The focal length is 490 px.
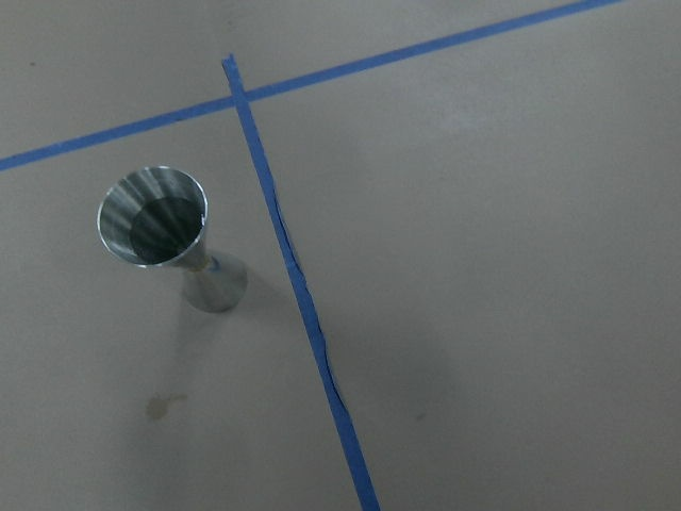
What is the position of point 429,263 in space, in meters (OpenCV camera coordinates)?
(0.059, 0.003, 0.333)

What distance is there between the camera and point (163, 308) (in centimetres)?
32.2

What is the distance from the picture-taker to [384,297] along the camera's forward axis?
32.5cm

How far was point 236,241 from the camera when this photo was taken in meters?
0.336

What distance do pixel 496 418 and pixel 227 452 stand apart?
16.4 cm

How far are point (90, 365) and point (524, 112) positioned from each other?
1.139 feet

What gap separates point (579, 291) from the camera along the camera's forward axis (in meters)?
0.328

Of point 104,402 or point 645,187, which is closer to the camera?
point 104,402

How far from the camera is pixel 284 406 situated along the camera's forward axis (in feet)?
0.996

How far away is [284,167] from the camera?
0.354m

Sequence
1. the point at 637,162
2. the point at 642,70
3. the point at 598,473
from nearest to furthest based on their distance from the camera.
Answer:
the point at 598,473 < the point at 637,162 < the point at 642,70

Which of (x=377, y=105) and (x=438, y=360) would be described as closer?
(x=438, y=360)

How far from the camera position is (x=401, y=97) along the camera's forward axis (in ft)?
1.221

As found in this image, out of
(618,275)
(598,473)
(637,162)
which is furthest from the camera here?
(637,162)

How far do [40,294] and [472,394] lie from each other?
0.937ft

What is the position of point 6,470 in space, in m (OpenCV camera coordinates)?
(-0.198, 0.126, 0.292)

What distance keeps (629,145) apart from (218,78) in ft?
1.014

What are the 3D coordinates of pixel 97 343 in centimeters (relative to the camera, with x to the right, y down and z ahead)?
(-15.5, 5.4, 31.4)

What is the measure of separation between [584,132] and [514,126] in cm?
5.2

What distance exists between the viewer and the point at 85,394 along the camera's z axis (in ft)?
1.000

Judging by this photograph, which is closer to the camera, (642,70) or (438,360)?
(438,360)

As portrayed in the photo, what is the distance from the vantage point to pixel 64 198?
13.57 inches

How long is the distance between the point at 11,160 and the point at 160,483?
249mm
